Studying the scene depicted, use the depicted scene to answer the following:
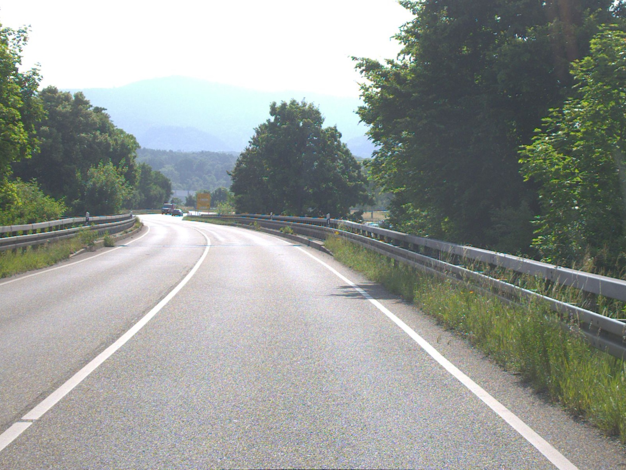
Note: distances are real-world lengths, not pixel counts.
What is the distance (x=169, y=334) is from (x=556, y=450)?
822 cm

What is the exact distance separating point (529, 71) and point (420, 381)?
630 inches

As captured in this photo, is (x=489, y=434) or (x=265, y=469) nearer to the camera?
(x=265, y=469)

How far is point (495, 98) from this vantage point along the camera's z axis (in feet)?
91.6

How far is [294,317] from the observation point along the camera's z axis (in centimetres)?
1914

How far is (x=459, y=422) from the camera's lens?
32.4 ft

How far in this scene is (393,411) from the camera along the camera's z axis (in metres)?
10.4

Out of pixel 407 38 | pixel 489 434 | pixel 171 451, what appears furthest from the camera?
pixel 407 38

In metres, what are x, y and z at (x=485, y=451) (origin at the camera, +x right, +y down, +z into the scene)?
(1.11, 1.38, 8.63)

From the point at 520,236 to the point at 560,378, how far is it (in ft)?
51.1

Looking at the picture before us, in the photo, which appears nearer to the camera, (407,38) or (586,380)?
(586,380)

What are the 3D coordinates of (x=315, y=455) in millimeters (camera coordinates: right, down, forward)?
(16, 1372, 8402)

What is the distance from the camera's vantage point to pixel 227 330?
16.9 m

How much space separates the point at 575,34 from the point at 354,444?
65.0 feet

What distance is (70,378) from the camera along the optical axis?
11991 millimetres

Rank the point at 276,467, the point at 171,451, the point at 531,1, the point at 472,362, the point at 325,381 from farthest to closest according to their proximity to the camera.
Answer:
the point at 531,1 > the point at 472,362 > the point at 325,381 > the point at 171,451 > the point at 276,467

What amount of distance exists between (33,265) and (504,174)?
1197cm

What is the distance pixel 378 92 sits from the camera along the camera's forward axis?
31821mm

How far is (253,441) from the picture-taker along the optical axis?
8.92 meters

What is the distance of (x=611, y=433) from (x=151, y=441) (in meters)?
3.20

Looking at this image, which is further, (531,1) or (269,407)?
(531,1)

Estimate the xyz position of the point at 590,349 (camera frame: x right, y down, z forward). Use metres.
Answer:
(2.27, 0.93, 10.98)

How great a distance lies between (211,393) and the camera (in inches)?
445
